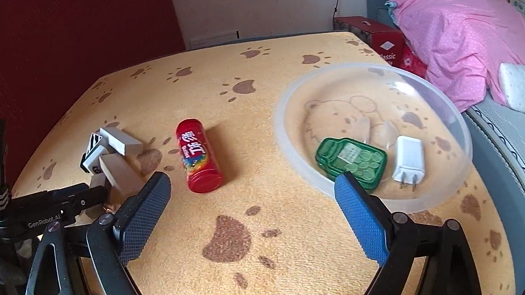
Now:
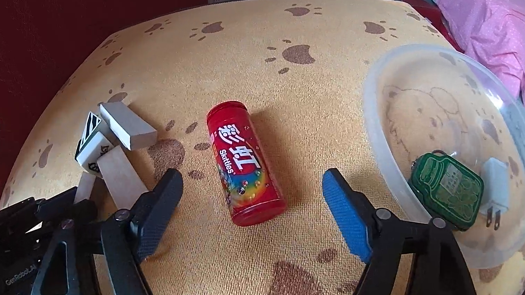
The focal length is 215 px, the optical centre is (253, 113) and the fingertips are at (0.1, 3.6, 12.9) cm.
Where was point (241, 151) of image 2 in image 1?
[194, 145]
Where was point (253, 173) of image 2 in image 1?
[200, 155]
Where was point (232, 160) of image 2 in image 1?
[188, 150]
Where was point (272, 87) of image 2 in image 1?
[223, 111]
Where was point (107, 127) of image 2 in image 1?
[106, 142]
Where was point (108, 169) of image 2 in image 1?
[108, 168]
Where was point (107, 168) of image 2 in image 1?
[108, 167]
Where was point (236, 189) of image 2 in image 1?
[190, 165]
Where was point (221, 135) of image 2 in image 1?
[183, 138]
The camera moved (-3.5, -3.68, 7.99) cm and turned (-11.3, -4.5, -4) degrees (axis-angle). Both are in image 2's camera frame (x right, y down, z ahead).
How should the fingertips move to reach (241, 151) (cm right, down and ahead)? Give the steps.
Same point in image 1: (194, 145)
Lens distortion: small
Without the rotation = (194, 145) rotated by (11.3, 4.5, 4) degrees = (212, 99)
Disparity in y = 99 - 151 = -52 px
Pixels from centre = 99 - 113 = -14 px
Depth = (focal length × move down - pixels from centre × move ahead) / disparity = (215 × (-3.68) - (-14) × 7.99) / (-52) = (-791.2 - (-111.86)) / (-52) = -679.34 / (-52) = 13.1 cm
Right of the camera = (x - centre x) × depth / focal length = (241 - 253) × 13.1 / 215 = -0.7 cm
Down from the camera = (y - centre y) × depth / focal length = (151 - 113) × 13.1 / 215 = 2.3 cm
Offset = (right, down, depth) - fingertips = (-0.7, 2.3, 13.1) - (0.1, 3.6, 12.9) = (-0.8, -1.3, 0.2) cm
If I closed now, would that point be between the fingertips? maybe
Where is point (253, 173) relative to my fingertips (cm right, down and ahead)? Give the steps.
Same point in image 1: (200, 155)
Lens distortion: small
Without the rotation = (200, 155) rotated by (11.3, 4.5, 4) degrees = (217, 109)
Disparity in y = 109 - 173 = -64 px
Pixels from centre = 109 - 113 = -4 px
Depth = (focal length × move down - pixels from centre × move ahead) / disparity = (215 × (-3.68) - (-4) × 7.99) / (-64) = (-791.2 - (-31.96)) / (-64) = -759.24 / (-64) = 11.9 cm
Right of the camera = (x - centre x) × depth / focal length = (253 - 253) × 11.9 / 215 = 0.0 cm
Down from the camera = (y - centre y) × depth / focal length = (173 - 113) × 11.9 / 215 = 3.3 cm
Offset = (right, down, depth) - fingertips = (0.0, 3.3, 11.9) - (0.1, 3.6, 12.9) = (-0.1, -0.3, -1.0) cm
If I closed now, would that point be between the fingertips? yes
